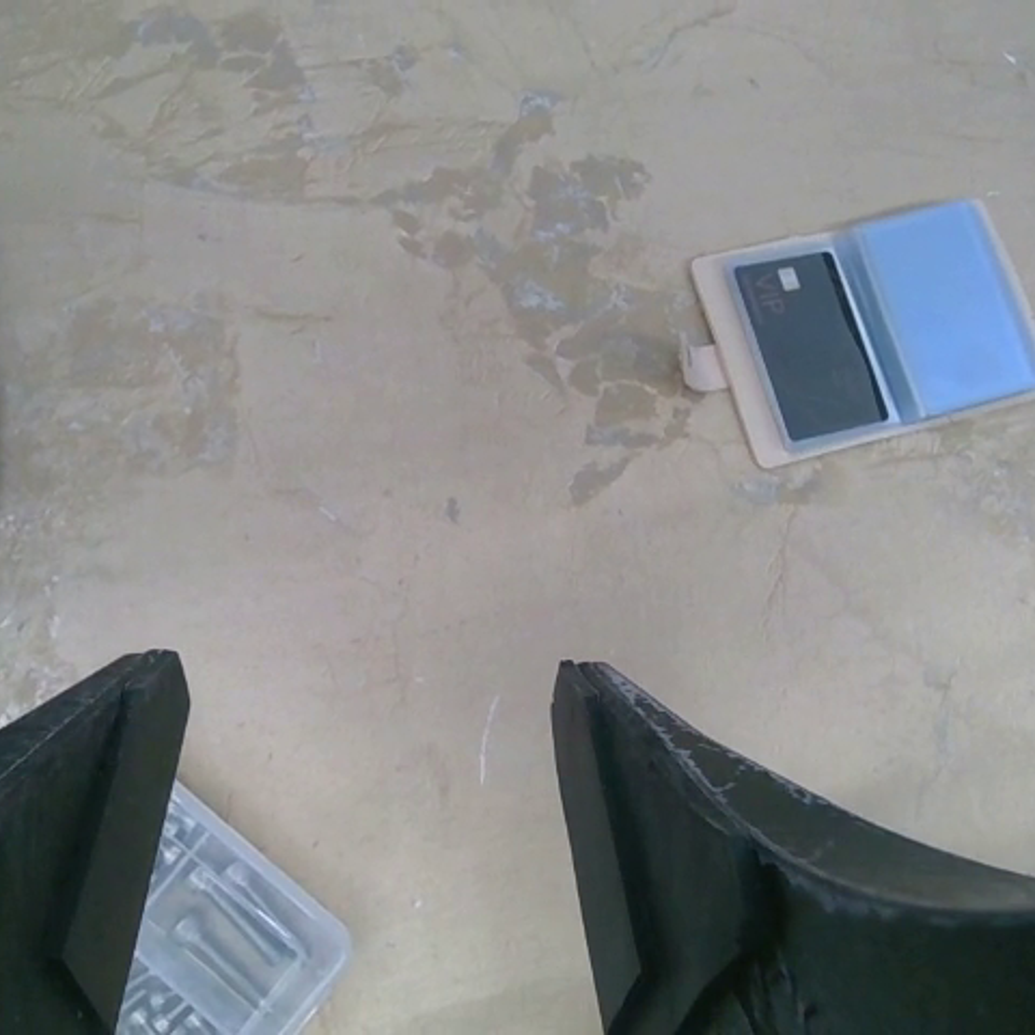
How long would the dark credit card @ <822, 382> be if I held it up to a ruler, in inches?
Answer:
I'd put the dark credit card @ <822, 382> at 3.3 in.
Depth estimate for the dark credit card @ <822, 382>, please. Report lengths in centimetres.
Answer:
Estimated at 42.3 cm.
